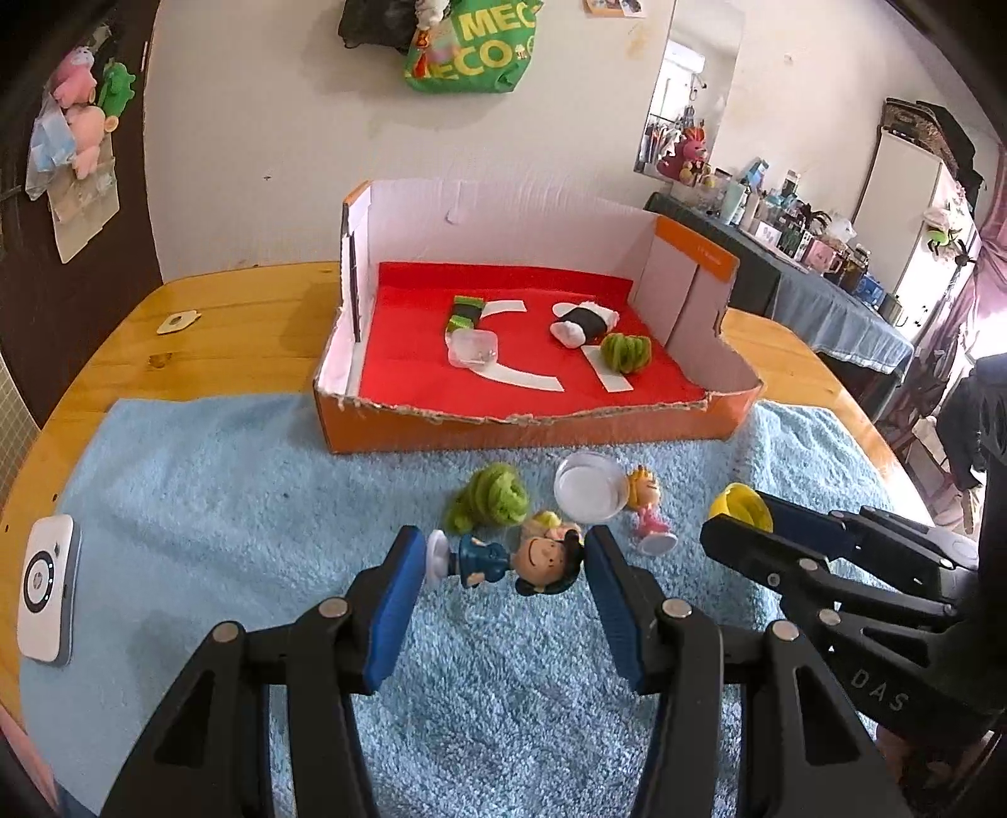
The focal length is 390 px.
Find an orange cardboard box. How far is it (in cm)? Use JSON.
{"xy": [680, 277], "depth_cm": 30.3}
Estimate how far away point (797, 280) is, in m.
0.68
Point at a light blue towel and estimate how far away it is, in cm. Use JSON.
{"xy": [214, 509], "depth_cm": 16.0}
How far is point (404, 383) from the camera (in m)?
0.24
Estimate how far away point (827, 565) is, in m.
0.09
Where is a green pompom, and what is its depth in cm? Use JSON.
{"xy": [627, 353], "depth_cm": 27.2}
